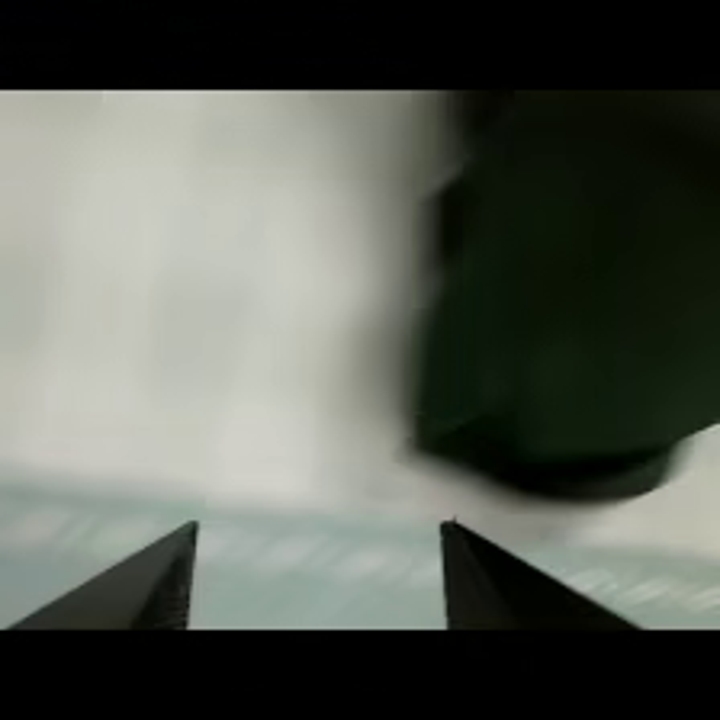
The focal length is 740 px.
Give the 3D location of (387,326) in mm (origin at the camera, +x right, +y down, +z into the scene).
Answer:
(32, -32, 312)

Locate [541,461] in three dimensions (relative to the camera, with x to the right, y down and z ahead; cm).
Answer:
(10.1, 2.7, 32.5)

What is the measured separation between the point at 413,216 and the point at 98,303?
134mm

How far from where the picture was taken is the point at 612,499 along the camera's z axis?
33.8 centimetres

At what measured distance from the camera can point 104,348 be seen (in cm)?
29.9

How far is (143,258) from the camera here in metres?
0.29

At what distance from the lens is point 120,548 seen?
309 mm

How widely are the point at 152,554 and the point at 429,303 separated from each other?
187mm

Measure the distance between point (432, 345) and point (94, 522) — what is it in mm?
161

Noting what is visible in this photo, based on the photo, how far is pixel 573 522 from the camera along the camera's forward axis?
0.34 metres

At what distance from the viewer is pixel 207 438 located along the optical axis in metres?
0.31

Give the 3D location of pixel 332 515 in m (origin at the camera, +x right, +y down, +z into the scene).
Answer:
(0.009, 0.050, 0.319)

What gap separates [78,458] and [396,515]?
5.40 inches

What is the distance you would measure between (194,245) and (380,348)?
8.8cm

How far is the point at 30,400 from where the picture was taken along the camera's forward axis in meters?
0.30

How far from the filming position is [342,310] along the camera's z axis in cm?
30.8

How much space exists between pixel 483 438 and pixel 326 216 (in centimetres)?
11.7

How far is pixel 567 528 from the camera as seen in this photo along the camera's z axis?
1.098ft
